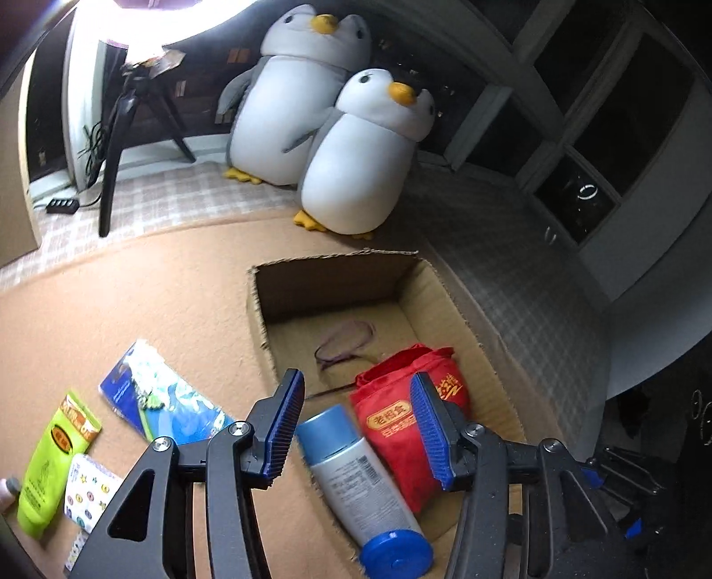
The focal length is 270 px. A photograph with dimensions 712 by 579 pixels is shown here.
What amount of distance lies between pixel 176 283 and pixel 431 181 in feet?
2.003

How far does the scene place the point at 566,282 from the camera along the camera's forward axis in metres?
0.670

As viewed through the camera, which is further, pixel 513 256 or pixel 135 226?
pixel 513 256

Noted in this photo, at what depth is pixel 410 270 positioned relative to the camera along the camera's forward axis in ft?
0.940

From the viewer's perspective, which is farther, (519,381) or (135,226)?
(519,381)

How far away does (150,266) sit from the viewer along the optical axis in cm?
22.5

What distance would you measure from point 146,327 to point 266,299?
0.393 ft

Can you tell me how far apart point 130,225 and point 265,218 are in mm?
183

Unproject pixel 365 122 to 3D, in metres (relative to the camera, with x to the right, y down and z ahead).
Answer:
(0.009, -0.183, 0.239)

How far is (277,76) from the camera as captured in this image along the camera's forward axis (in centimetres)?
25.5

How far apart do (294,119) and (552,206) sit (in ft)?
4.759

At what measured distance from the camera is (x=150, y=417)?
0.150 meters

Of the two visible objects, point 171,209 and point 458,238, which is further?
point 458,238

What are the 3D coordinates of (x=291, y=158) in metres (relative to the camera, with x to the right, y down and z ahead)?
(-0.088, -0.193, 0.329)

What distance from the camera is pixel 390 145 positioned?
255mm

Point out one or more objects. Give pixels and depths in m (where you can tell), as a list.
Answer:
- patterned tissue pack [89,495]
- cardboard box [433,314]: 0.279 m
- blue packet [160,396]: 0.163 m
- green tube [48,467]
- red pouch [410,414]
- blue-capped spray bottle [360,485]: 0.160 m

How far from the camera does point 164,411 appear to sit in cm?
15.8

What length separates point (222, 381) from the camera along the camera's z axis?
0.653 ft
